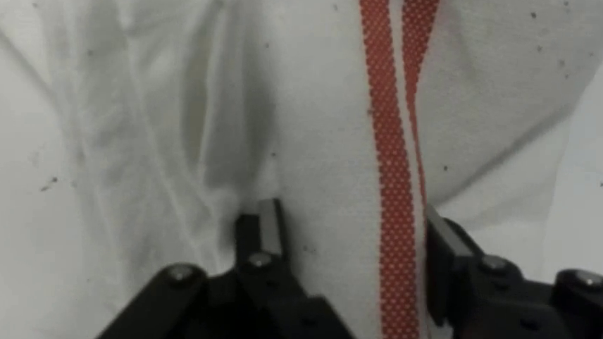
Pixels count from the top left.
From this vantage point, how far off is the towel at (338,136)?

Roughly 14.9 cm.

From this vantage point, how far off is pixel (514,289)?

Roughly 12.4 cm.

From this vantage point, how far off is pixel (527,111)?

Roughly 17.4 cm.

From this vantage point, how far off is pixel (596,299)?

Roughly 12.2 cm.

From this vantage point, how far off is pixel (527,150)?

Roughly 18.1 cm.

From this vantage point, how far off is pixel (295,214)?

Roughly 15.2 cm.

